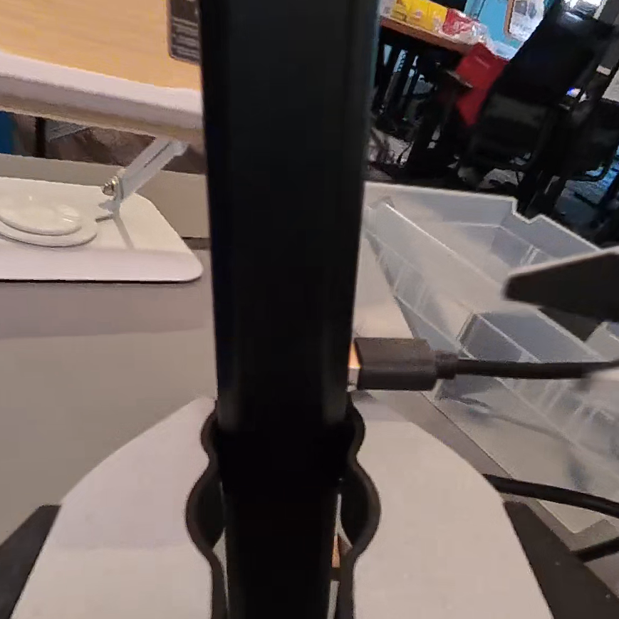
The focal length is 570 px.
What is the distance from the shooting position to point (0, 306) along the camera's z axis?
1.194 feet

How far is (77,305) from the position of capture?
1.281 ft

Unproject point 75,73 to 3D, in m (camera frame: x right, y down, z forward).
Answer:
(-0.123, -0.117, 0.332)

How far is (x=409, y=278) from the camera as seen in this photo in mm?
428

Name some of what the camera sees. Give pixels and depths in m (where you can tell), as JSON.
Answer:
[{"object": "hub", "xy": [287, 207], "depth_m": 0.089}, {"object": "black usb cable", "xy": [398, 365]}, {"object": "clear tray", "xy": [479, 274]}]

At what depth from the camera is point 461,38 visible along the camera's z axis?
3.132m

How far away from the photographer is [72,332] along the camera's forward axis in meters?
0.364

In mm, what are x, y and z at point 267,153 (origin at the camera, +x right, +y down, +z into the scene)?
(-6, -20, 86)

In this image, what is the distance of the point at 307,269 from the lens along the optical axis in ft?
0.303

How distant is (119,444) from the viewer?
0.953 ft

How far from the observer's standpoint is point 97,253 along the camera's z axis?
456 millimetres
